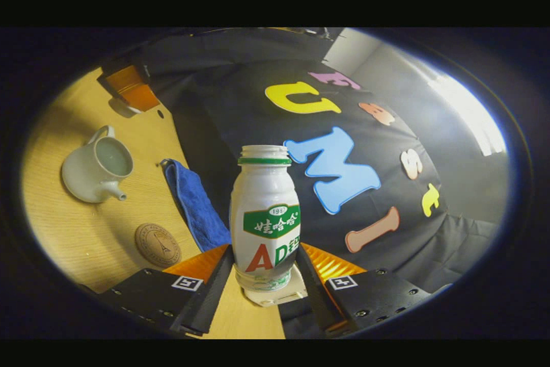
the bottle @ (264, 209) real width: 5.5 cm
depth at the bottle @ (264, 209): 10.3 cm
